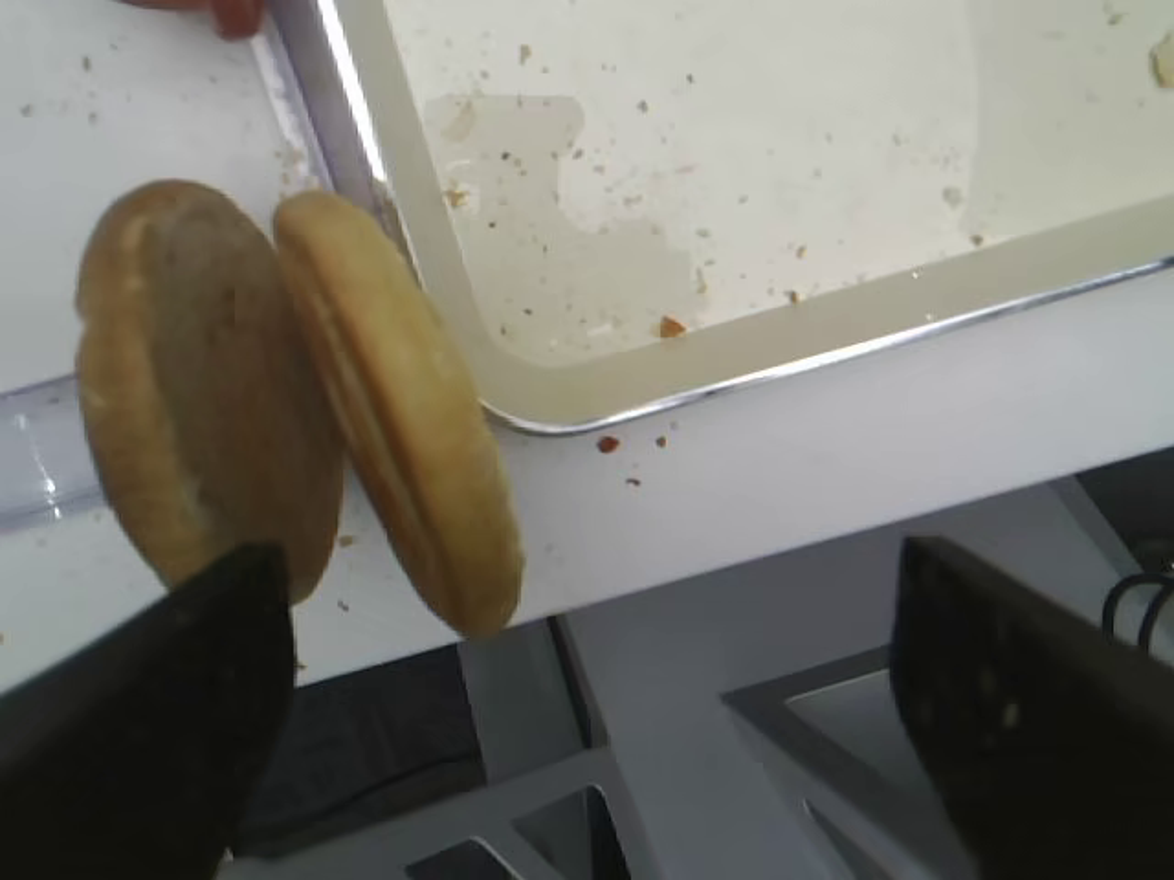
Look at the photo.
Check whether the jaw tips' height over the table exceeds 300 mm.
Nope.
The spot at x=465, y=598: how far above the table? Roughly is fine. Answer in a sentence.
Measured up from the table, the spot at x=465, y=598 is at 91 mm.
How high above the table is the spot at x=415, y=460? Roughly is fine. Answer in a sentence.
The spot at x=415, y=460 is 95 mm above the table.
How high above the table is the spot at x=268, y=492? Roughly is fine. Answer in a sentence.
Measured up from the table, the spot at x=268, y=492 is at 69 mm.
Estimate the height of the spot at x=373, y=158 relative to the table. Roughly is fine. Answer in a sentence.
Relative to the table, the height of the spot at x=373, y=158 is 22 mm.
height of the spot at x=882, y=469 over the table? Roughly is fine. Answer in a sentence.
Measured up from the table, the spot at x=882, y=469 is at 0 mm.
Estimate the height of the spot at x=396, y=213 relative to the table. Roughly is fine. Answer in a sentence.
The spot at x=396, y=213 is 23 mm above the table.
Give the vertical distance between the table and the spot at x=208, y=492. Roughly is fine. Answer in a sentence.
Measured up from the table, the spot at x=208, y=492 is at 87 mm.
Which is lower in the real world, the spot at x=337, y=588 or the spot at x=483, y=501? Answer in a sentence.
Of the spot at x=337, y=588 and the spot at x=483, y=501, the spot at x=337, y=588 is lower.
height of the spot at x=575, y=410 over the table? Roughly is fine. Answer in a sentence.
Relative to the table, the height of the spot at x=575, y=410 is 22 mm.
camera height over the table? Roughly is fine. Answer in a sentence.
The camera is 230 mm above the table.
